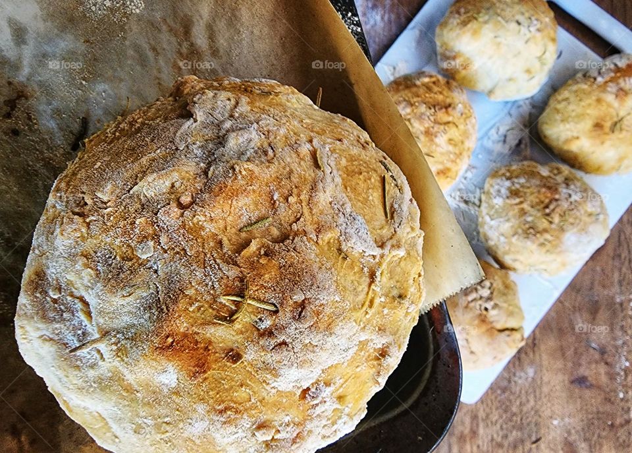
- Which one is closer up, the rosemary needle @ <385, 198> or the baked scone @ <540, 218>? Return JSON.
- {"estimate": "rosemary needle"}
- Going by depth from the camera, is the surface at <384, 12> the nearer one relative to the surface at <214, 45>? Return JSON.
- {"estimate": false}
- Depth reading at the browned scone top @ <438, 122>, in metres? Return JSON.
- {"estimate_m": 0.505}
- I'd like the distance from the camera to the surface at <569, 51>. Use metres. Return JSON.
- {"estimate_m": 0.545}
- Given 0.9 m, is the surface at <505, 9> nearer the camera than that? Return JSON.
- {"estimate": true}
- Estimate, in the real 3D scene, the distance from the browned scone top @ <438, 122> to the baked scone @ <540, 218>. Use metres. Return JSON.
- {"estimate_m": 0.088}
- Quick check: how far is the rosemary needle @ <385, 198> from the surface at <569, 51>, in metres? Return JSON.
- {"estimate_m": 0.250}
